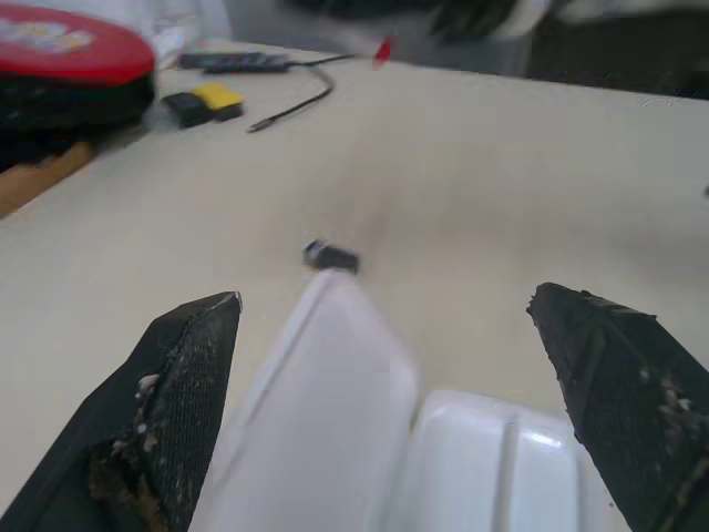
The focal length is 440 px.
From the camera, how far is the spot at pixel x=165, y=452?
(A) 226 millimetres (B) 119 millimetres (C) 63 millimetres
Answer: (C) 63 millimetres
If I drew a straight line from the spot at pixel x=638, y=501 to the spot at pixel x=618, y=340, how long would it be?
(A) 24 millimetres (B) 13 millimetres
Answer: (A) 24 millimetres
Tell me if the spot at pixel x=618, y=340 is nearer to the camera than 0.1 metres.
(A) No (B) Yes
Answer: (B) Yes
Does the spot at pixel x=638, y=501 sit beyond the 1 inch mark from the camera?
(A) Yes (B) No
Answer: (A) Yes
